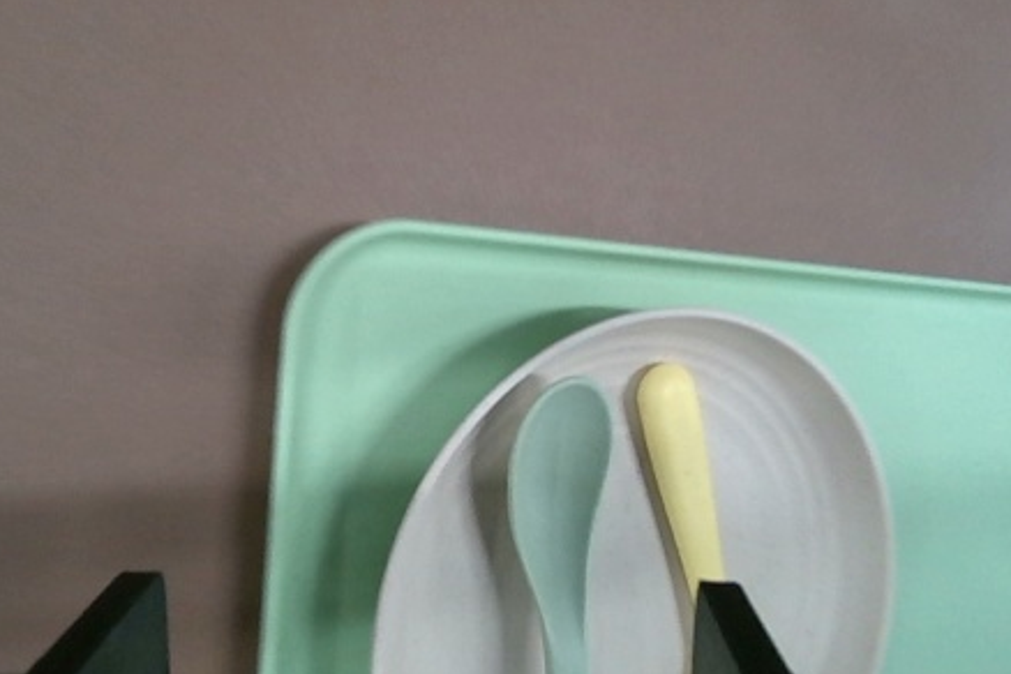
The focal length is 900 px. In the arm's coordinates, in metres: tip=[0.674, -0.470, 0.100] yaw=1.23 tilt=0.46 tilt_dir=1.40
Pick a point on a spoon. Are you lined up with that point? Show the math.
Spoon: pixel (564, 442)
Going straight down, the gripper lands at: (303, 514)
Error right in the picture ≈ 0.075 m
Error up in the picture ≈ 0.016 m
Picture right, in the arm's axes = (cos(yaw), sin(yaw)) = (cos(1.23), sin(1.23)) = (0.334, 0.942)
Picture up, in the arm's axes = (-sin(yaw), cos(yaw)) = (-0.942, 0.334)
Move = error right · picture right + error up · picture up = 0.075 · (0.334, 0.942) + 0.016 · (-0.942, 0.334) = (0.010, 0.076) m
Target = tip + move = (0.674, -0.470) + (0.010, 0.076) = (0.684, -0.394) m
Distance to move = √(0.010² + 0.076²) = 0.077 m
Lined up (within 0.02 m)? 0.077 ≥ 0.02, so no
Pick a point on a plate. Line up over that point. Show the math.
Plate: pixel (799, 490)
Going straight down, the gripper lands at: (303, 514)
Error right in the picture ≈ 0.177 m
Error up in the picture ≈ -0.014 m, ignoring height (the point only appears above the landing spot because of the viewpoint)
Picture right, in the arm's axes = (cos(yaw), sin(yaw)) = (cos(1.23), sin(1.23)) = (0.334, 0.942)
Picture up, in the arm's axes = (-sin(yaw), cos(yaw)) = (-0.942, 0.334)
Move = error right · picture right + error up · picture up = 0.177 · (0.334, 0.942) + (-0.014) · (-0.942, 0.334) = (0.072, 0.162) m
Target = tip + move = (0.674, -0.470) + (0.072, 0.162) = (0.746, -0.308) m
Distance to move = √(0.072² + 0.162²) = 0.177 m
Lined up before moving (within 0.02 m)? 0.177 ≥ 0.02, so no
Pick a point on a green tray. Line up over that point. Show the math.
Green tray: pixel (975, 384)
Going straight down, the gripper lands at: (303, 514)
Error right in the picture ≈ 0.283 m
Error up in the picture ≈ 0.016 m
Picture right, in the arm's axes = (cos(yaw), sin(yaw)) = (cos(1.23), sin(1.23)) = (0.334, 0.942)
Picture up, in the arm's axes = (-sin(yaw), cos(yaw)) = (-0.942, 0.334)
Move = error right · picture right + error up · picture up = 0.283 · (0.334, 0.942) + 0.016 · (-0.942, 0.334) = (0.079, 0.272) m
Target = tip + move = (0.674, -0.470) + (0.079, 0.272) = (0.753, -0.198) m
Distance to move = √(0.079² + 0.272²) = 0.283 m
Lined up before moving (within 0.02 m)? 0.283 ≥ 0.02, so no
